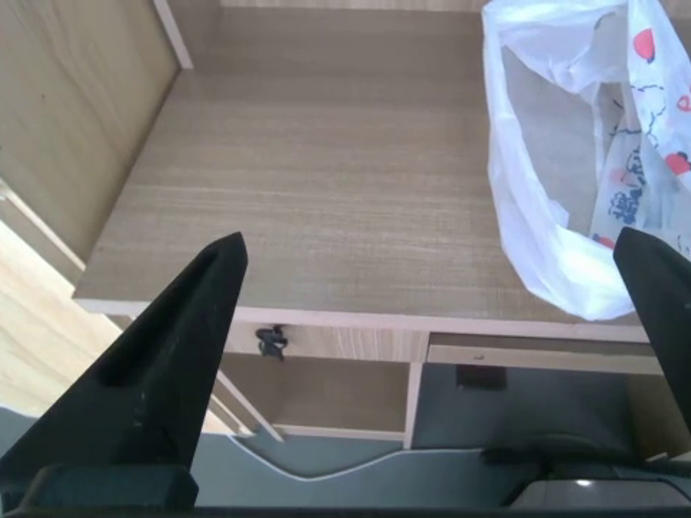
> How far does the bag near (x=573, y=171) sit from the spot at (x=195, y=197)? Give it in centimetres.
38.7
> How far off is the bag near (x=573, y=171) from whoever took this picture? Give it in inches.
18.8
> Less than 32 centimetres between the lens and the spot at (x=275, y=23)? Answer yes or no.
No.
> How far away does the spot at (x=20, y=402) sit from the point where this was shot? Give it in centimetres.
92.1
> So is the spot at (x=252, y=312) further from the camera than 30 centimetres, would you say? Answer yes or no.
Yes.
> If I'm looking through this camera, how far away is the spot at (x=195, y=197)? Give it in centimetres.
48.9
